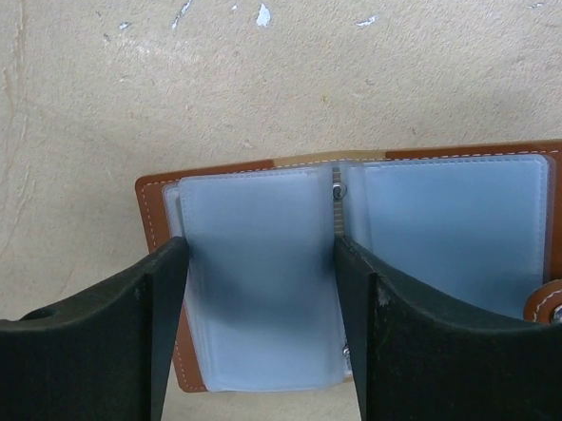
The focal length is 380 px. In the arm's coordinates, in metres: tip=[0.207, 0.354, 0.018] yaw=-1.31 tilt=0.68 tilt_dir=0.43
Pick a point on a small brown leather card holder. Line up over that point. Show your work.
Small brown leather card holder: pixel (448, 229)
Spot straight below the gripper: (261, 245)
Gap right in the image ≈ 0.069 m
Gap up in the image ≈ 0.011 m
Image right, in the arm's axes = (cos(yaw), sin(yaw)) = (cos(-1.31), sin(-1.31)) = (0.258, -0.966)
Image up, in the arm's axes = (-sin(yaw), cos(yaw)) = (0.966, 0.258)
Move = gap right × image right + gap up × image up = 0.069 × (0.258, -0.966) + 0.011 × (0.966, 0.258) = (0.028, -0.064) m
Goal = tip + move = (0.207, 0.354) + (0.028, -0.064) = (0.235, 0.290) m
Distance to move = √(0.028² + (-0.064)²) = 0.070 m
Lined up already (within 0.02 m)? 0.070 ≥ 0.02, so no
